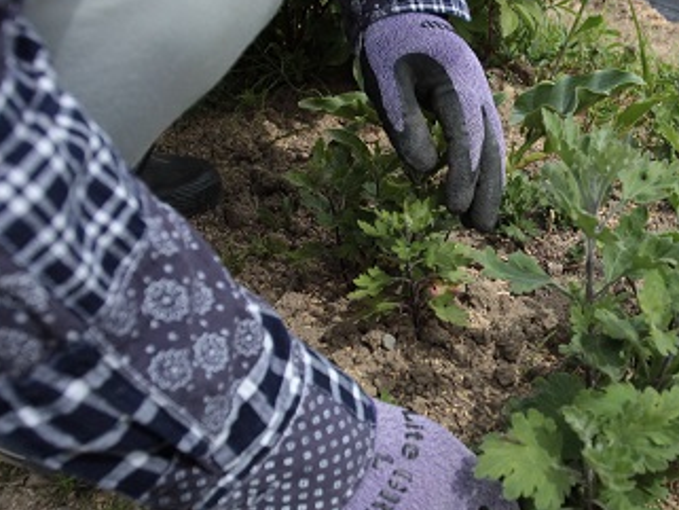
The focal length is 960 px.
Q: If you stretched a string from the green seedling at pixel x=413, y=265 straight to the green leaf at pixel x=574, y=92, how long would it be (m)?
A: 0.235 meters
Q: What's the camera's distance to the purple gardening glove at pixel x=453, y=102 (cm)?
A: 83.2 centimeters
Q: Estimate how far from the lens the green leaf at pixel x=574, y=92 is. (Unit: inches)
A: 36.0 inches
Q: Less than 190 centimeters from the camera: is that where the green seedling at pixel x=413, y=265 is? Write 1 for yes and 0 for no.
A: 1
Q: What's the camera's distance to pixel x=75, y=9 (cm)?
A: 58.0 centimeters
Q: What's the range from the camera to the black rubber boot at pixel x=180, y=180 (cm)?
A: 99.6 centimeters
